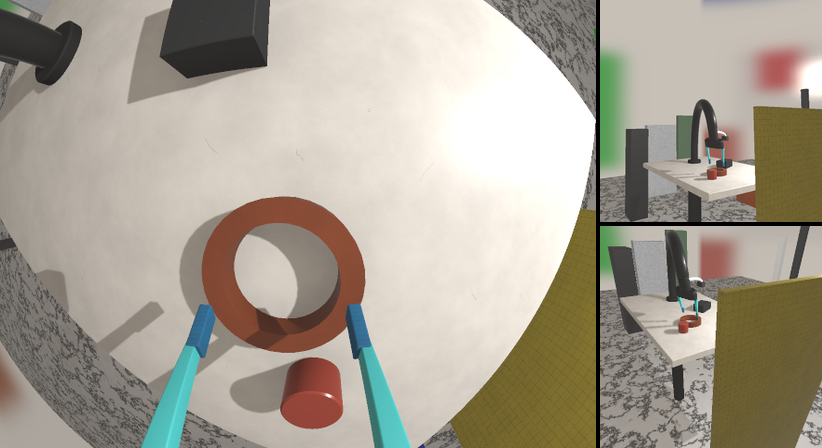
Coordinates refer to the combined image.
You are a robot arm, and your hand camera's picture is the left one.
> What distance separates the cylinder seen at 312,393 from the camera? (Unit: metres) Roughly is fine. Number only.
0.14
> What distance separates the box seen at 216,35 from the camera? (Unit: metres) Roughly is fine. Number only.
0.12
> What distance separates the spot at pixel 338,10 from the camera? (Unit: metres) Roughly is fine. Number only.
0.15
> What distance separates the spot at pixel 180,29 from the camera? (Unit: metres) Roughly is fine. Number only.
0.12
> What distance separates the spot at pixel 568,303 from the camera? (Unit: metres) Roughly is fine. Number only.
0.26
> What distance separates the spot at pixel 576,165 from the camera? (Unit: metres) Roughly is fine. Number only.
0.14
